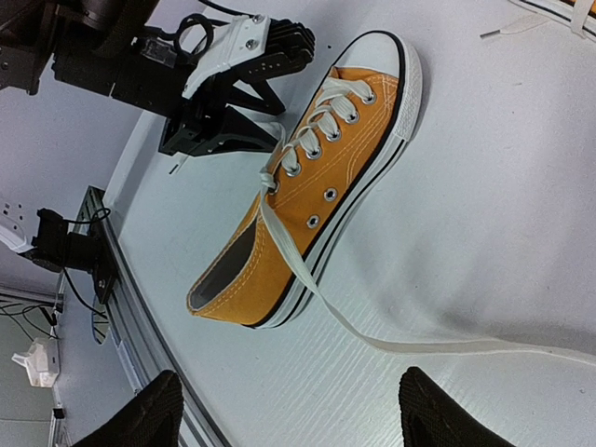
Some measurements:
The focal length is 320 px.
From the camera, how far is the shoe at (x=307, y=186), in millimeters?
The camera is 193 mm from the shoe at (x=307, y=186).

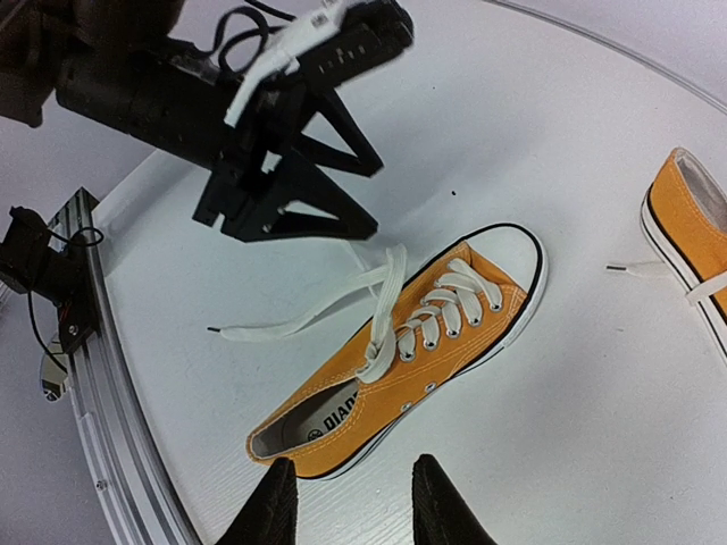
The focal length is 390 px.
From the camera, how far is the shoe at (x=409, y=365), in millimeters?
The camera is 232 mm from the shoe at (x=409, y=365).

